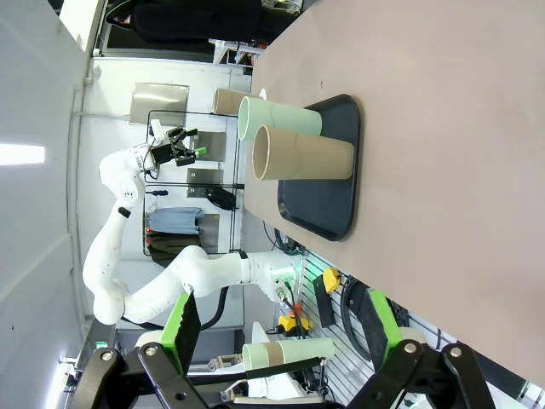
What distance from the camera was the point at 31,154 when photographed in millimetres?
2363

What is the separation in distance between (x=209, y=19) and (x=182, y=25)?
0.207 m

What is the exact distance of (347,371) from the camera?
0.739 metres

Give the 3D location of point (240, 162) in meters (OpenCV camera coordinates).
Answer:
(-0.480, -0.682, 4.238)

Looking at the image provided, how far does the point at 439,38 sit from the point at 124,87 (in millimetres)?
4319

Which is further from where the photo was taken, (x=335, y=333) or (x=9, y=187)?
(x=9, y=187)

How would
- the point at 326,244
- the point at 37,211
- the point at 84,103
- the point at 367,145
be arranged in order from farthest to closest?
the point at 84,103, the point at 37,211, the point at 326,244, the point at 367,145

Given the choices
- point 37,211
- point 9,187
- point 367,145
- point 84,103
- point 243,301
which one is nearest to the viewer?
point 367,145

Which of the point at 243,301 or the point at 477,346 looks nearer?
the point at 477,346

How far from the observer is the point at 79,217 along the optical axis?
12.456 feet

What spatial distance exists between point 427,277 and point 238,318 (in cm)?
463.1

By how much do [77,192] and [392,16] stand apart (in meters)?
4.475

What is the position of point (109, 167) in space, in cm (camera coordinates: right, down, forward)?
(-52.7, -13.9, 87.6)

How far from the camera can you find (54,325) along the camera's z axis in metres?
2.883

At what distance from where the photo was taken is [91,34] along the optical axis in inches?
126.01

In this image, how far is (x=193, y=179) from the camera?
13.490 ft

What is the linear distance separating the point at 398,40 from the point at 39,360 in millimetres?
3812

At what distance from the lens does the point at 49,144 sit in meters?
2.780

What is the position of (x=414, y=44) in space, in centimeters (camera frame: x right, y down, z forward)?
(19.3, -23.1, 35.3)

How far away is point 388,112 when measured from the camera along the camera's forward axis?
1.368 feet

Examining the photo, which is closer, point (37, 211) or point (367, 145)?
point (367, 145)

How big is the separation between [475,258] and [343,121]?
33.9 centimetres

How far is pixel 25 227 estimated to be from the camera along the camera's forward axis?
7.595 ft
